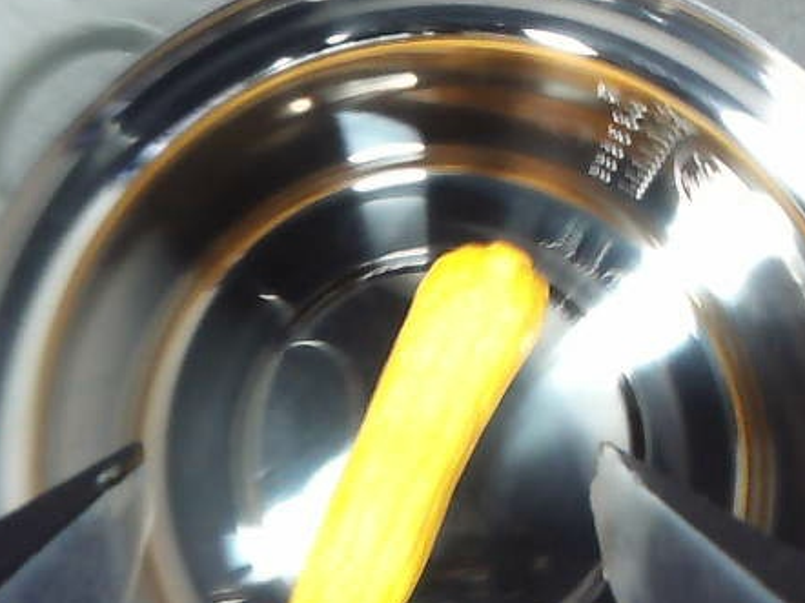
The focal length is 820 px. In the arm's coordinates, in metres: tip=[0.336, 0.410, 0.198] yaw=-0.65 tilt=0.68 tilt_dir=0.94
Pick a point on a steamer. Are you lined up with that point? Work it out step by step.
Steamer: pixel (11, 328)
Going straight down, the gripper lands at: (373, 505)
Gap right in the picture ≈ -0.086 m
Gap up in the picture ≈ 0.037 m
Picture right, in the arm's axes = (cos(yaw), sin(yaw)) = (cos(-0.65), sin(-0.65)) = (0.796, -0.605)
Picture up, in the arm's axes = (-sin(yaw), cos(yaw)) = (0.605, 0.796)
Move = gap right * picture right + gap up * picture up = -0.086 * (0.796, -0.605) + 0.037 * (0.605, 0.796) = (-0.046, 0.081) m
New position = tip + move = (0.336, 0.410) + (-0.046, 0.081) = (0.290, 0.491) m
Length of the move = sqrt((-0.046)^2 + 0.081^2) = 0.093 m
Lined up (within 0.02 m)? 0.093 >= 0.02, so no
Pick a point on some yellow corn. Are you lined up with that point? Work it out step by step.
Yellow corn: pixel (423, 434)
Going straight down, the gripper lands at: (373, 505)
Gap right in the picture ≈ 0.014 m
Gap up in the picture ≈ 0.019 m
Picture right, in the arm's axes = (cos(yaw), sin(yaw)) = (cos(-0.65), sin(-0.65)) = (0.796, -0.605)
Picture up, in the arm's axes = (-sin(yaw), cos(yaw)) = (0.605, 0.796)
Move = gap right * picture right + gap up * picture up = 0.014 * (0.796, -0.605) + 0.019 * (0.605, 0.796) = (0.023, 0.007) m
New position = tip + move = (0.336, 0.410) + (0.023, 0.007) = (0.359, 0.417) m
Length of the move = sqrt(0.023^2 + 0.007^2) = 0.024 m
Lined up (within 0.02 m)? 0.024 >= 0.02, so no
